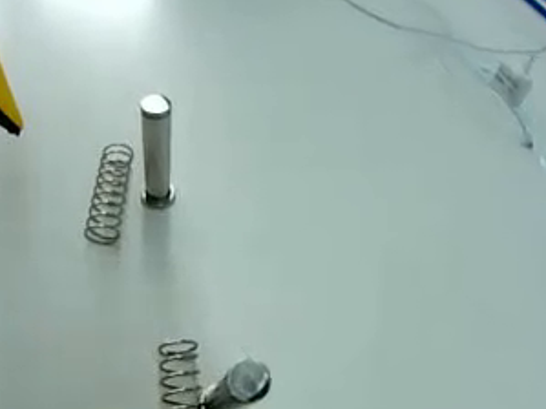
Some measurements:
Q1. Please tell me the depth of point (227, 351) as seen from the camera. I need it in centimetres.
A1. Estimated at 14 cm.

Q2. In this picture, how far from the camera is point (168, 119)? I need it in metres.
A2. The depth is 0.14 m.

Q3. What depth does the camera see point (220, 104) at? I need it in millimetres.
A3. About 227 mm.

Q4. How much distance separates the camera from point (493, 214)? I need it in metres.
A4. The camera is 0.24 m from point (493, 214).

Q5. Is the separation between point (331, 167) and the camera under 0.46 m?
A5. yes

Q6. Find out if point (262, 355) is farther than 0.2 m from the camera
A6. no

